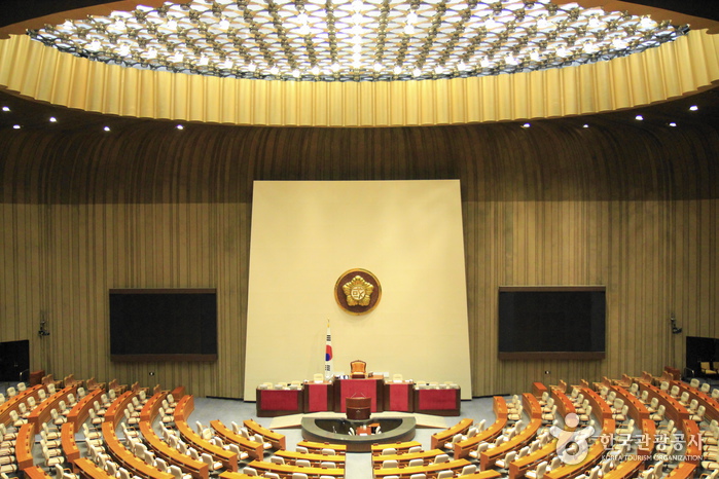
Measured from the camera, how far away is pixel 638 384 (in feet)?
58.3

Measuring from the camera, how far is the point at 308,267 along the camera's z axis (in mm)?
18906

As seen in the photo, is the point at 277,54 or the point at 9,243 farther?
the point at 9,243

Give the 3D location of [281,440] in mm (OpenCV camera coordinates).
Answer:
(-1671, 4298, 14148)

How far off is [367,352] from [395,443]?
15.3ft

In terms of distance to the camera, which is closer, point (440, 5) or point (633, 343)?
point (440, 5)

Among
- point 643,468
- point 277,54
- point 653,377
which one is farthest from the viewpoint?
point 653,377

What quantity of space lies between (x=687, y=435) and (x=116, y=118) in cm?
1488

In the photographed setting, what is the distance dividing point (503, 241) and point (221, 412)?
9.40 metres

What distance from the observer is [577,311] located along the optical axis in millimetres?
19203

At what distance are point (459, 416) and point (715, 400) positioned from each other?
607 centimetres

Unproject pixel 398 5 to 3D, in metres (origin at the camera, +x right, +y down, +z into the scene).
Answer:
(0.73, -4.37, 12.38)

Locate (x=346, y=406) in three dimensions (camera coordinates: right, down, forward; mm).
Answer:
(-332, 4151, 16438)

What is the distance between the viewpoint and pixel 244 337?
19500mm

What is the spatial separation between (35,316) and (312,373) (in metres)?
8.16

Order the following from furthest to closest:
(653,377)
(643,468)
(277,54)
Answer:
(653,377) > (277,54) > (643,468)

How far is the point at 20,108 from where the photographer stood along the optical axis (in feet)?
50.3

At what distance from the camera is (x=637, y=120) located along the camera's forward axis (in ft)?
56.9

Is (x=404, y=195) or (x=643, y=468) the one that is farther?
(x=404, y=195)

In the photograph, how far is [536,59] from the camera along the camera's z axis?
609 inches

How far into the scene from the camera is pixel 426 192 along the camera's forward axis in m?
19.0

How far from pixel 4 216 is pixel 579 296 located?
16.5 meters

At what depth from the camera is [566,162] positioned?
19500 mm
